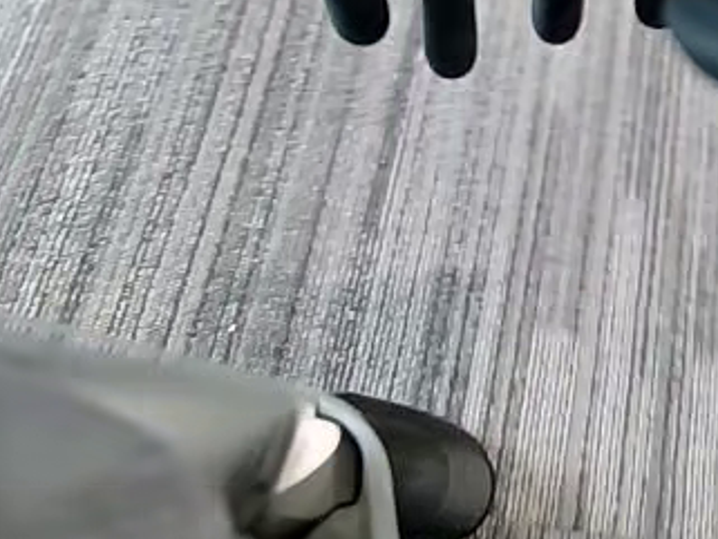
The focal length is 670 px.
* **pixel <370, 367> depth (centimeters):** 39
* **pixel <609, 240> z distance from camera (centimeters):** 40
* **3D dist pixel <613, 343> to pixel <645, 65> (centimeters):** 19
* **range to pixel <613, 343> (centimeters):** 39
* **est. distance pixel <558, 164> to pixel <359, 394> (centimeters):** 18
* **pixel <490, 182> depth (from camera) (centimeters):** 41
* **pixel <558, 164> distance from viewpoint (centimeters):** 41
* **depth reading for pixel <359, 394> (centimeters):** 38
